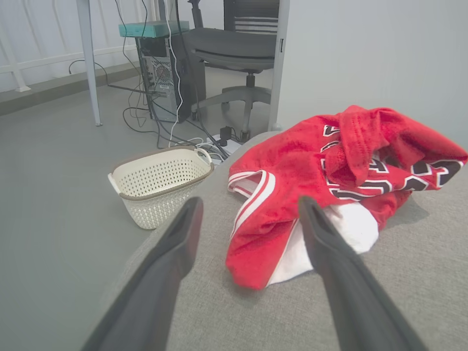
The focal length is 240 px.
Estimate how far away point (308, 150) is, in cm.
27.2
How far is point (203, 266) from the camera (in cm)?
23.1
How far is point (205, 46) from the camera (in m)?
1.02
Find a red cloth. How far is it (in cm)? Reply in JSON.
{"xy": [361, 155], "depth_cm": 20.5}
